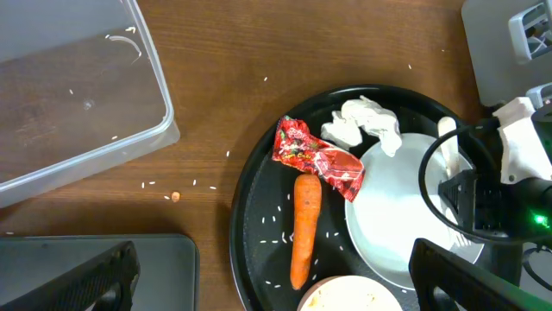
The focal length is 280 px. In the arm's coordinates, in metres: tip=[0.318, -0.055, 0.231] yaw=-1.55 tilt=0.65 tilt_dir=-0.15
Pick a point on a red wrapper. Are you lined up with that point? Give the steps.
Red wrapper: at (304, 151)
Where the gripper would land, going straight down: (249, 222)
Gap right in the image ≈ 0.061 m
Gap up in the image ≈ 0.082 m
Image right, in the arm's axes = (cos(yaw), sin(yaw)) = (cos(-1.55), sin(-1.55)) = (0.021, -1.000)
Image up, in the arm's axes = (-sin(yaw), cos(yaw)) = (1.000, 0.021)
Move = gap right × image right + gap up × image up = 0.061 × (0.021, -1.000) + 0.082 × (1.000, 0.021) = (0.083, -0.059) m
Goal = tip + move = (0.318, -0.055) + (0.083, -0.059) = (0.401, -0.114) m
Length of the move = √(0.083² + (-0.059)²) = 0.102 m
Lined up (within 0.02 m)? 0.102 ≥ 0.02, so no
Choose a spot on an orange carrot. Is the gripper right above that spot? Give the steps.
Orange carrot: at (307, 193)
Where the gripper would land, going straight down: (249, 222)
Gap right in the image ≈ 0.063 m
Gap up in the image ≈ 0.034 m
Image right, in the arm's axes = (cos(yaw), sin(yaw)) = (cos(-1.55), sin(-1.55)) = (0.021, -1.000)
Image up, in the arm's axes = (-sin(yaw), cos(yaw)) = (1.000, 0.021)
Move = gap right × image right + gap up × image up = 0.063 × (0.021, -1.000) + 0.034 × (1.000, 0.021) = (0.035, -0.062) m
Goal = tip + move = (0.318, -0.055) + (0.035, -0.062) = (0.353, -0.117) m
Length of the move = √(0.035² + (-0.062)²) = 0.071 m
Lined up (within 0.02 m)? 0.071 ≥ 0.02, so no
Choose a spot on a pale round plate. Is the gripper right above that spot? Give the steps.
Pale round plate: at (351, 292)
Where the gripper would land, going straight down: (249, 222)
Gap right in the image ≈ 0.109 m
Gap up in the image ≈ -0.073 m
Image right, in the arm's axes = (cos(yaw), sin(yaw)) = (cos(-1.55), sin(-1.55)) = (0.021, -1.000)
Image up, in the arm's axes = (-sin(yaw), cos(yaw)) = (1.000, 0.021)
Move = gap right × image right + gap up × image up = 0.109 × (0.021, -1.000) + (-0.073) × (1.000, 0.021) = (-0.071, -0.111) m
Goal = tip + move = (0.318, -0.055) + (-0.071, -0.111) = (0.247, -0.166) m
Length of the move = √((-0.071)² + (-0.111)²) = 0.132 m
Lined up (within 0.02 m)? 0.132 ≥ 0.02, so no
